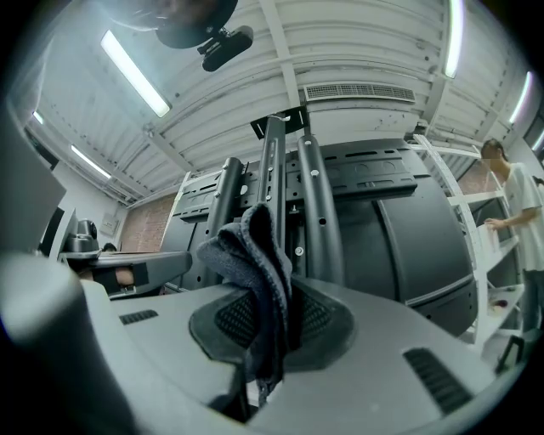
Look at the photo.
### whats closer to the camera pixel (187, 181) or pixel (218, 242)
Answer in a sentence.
Out of pixel (187, 181) and pixel (218, 242), closest to the camera is pixel (218, 242).

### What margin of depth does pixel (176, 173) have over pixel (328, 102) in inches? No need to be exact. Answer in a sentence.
Taking pixel (328, 102) as the reference, pixel (176, 173) is farther away by 54 inches.

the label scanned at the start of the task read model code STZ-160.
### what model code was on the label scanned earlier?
the model code on the label was STZ-160.

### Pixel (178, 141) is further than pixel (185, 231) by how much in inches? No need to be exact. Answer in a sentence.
The additional distance from the camera to pixel (178, 141), beyond pixel (185, 231), is 47 inches.

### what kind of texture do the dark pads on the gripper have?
a ridged, grid-like texture

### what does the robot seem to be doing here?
handling a piece of fabric

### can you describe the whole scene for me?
a wide fisheye view looks up past a grey gripper with a dark cloth at its jaws, toward a big dark metal structure with vertical rails. above is a white ribbed ceiling with long strip lights and a vent. a person in a light t-shirt stands by a white frame on the right, and there's more equipment on the left.

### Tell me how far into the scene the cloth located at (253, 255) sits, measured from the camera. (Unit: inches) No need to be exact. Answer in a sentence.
The z-distance from the camera to the cloth located at (253, 255) is 3 inches.

